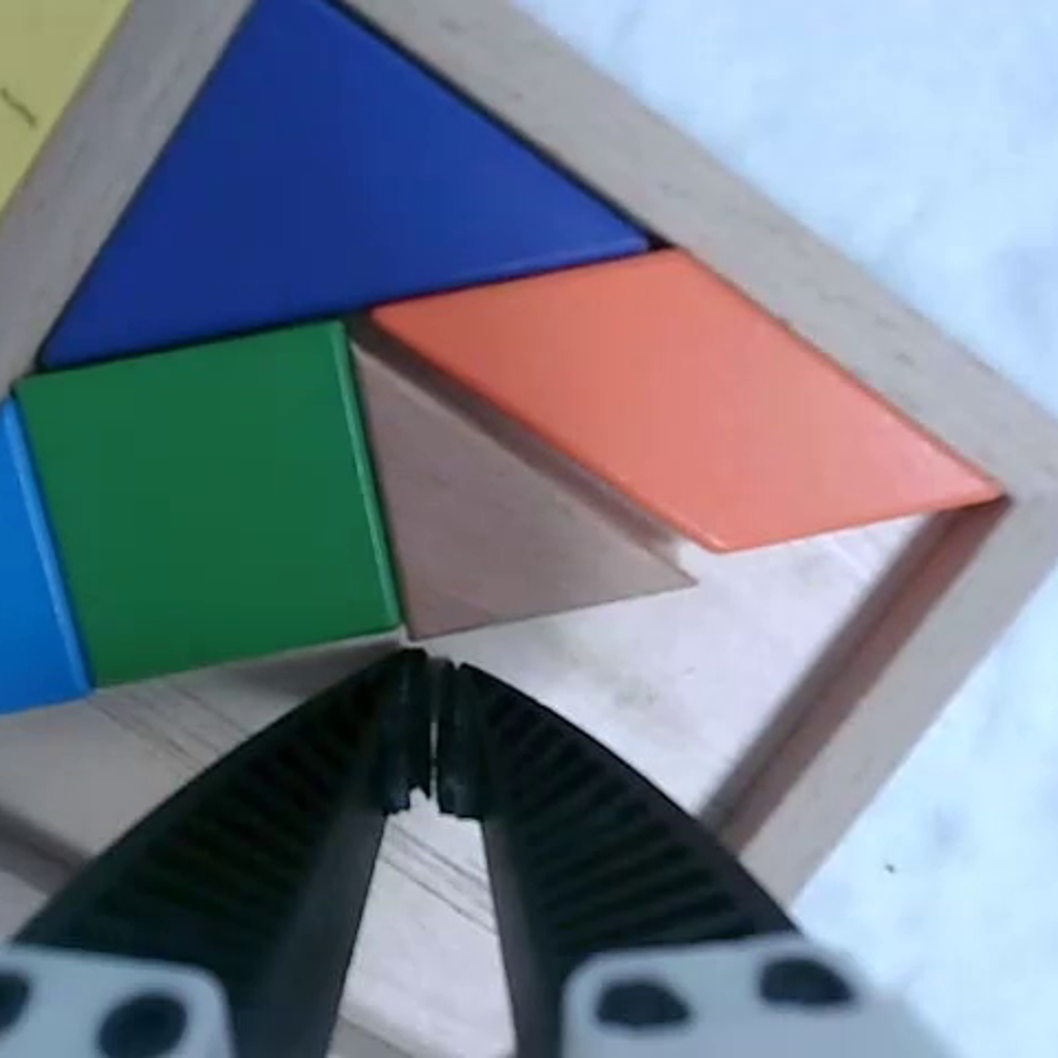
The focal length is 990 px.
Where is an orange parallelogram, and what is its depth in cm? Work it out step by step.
Position in the image: (673, 397)
Edges: (624, 493), (751, 305)
Size in the image = sqrt((751 - 624)^2 + (493 - 305)^2) = 227 px
True size: about 2.5 cm
Depth = focal length * true size / size in the image = 990 * 2.5 / 227 = 10.9 cm
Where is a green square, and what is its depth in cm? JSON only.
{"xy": [199, 497], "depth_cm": 11.1}
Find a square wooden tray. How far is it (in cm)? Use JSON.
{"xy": [915, 664], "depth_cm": 12.2}
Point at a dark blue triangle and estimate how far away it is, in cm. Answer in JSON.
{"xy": [300, 199], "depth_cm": 10.7}
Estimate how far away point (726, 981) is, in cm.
7.2
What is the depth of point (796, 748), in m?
0.127
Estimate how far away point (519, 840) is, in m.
0.092
